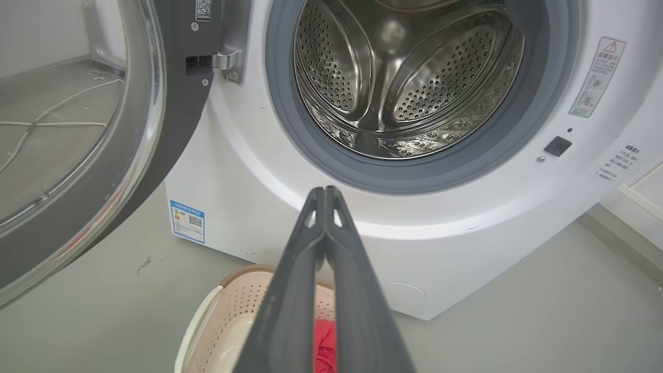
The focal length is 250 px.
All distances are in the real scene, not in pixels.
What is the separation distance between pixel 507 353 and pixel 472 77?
69.6 centimetres

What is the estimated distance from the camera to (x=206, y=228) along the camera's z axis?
503mm

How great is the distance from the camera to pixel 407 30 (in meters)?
0.595

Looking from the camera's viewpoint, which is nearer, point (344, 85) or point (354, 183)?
point (354, 183)

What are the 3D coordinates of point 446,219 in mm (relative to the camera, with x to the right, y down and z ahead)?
(185, 63, 405)

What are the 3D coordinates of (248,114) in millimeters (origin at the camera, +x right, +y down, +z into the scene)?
(-115, -92, 356)

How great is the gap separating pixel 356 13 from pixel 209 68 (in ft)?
1.481

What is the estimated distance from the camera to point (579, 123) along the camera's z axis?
287 millimetres

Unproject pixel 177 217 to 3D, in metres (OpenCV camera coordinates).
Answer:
(-0.304, 0.075, 0.501)

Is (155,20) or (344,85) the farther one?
(344,85)

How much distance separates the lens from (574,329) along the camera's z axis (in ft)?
2.372

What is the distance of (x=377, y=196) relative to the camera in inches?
15.88

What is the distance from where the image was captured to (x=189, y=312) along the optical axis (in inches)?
18.45

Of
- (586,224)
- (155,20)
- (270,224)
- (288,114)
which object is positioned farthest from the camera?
(586,224)

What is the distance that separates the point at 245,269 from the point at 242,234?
0.332 ft

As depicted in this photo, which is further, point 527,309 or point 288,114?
point 527,309

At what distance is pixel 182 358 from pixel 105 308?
0.270 m

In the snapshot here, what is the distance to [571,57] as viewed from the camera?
0.250 m

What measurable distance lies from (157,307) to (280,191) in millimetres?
325

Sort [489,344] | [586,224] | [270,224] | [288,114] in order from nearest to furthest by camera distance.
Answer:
[288,114] < [270,224] < [489,344] < [586,224]

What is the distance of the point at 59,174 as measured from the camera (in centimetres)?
20.9

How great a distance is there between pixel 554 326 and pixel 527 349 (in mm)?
171

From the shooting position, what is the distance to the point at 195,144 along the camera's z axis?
37.8 cm
